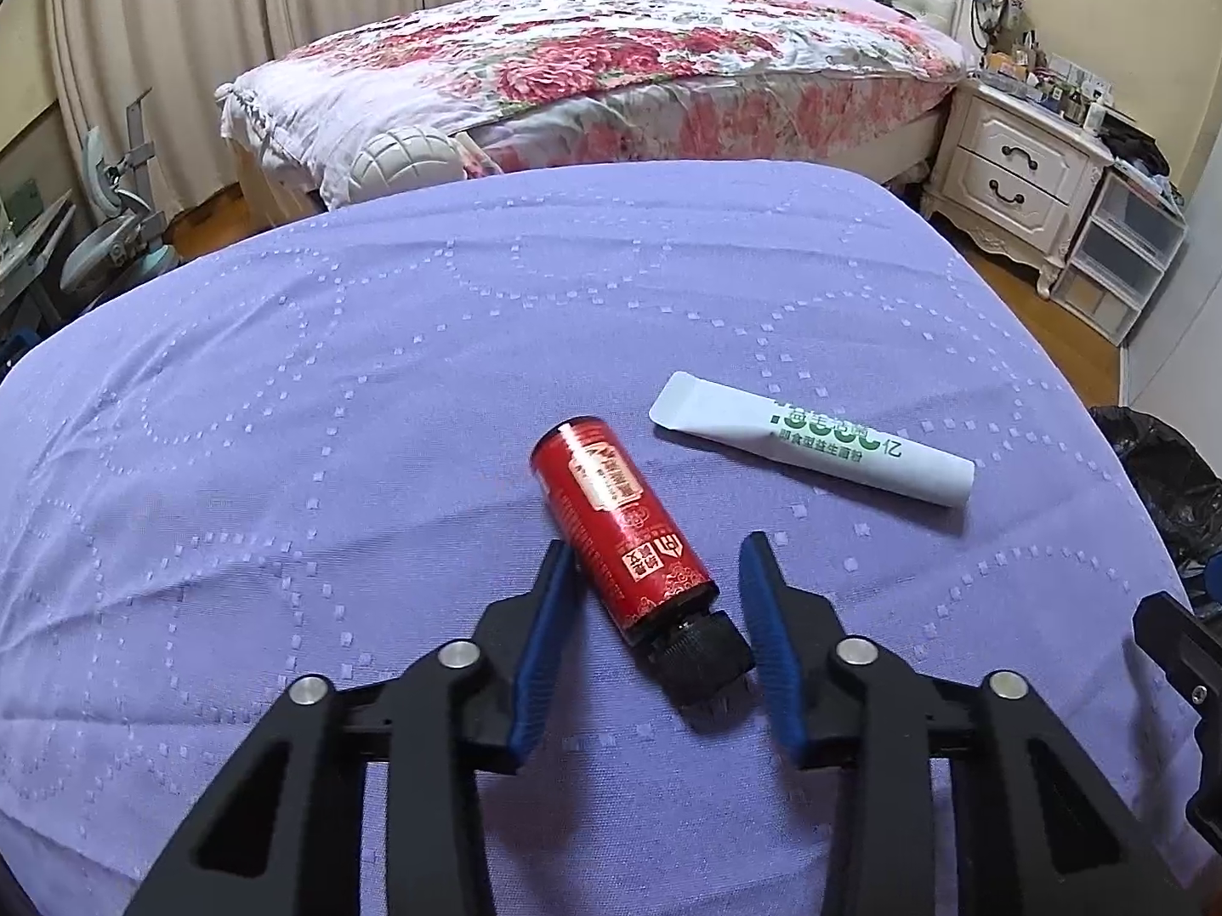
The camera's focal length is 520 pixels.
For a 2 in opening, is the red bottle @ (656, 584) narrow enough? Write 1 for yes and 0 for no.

1

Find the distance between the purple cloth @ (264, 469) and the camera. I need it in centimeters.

approx. 13.7 cm

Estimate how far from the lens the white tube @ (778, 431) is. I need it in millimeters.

approx. 140 mm

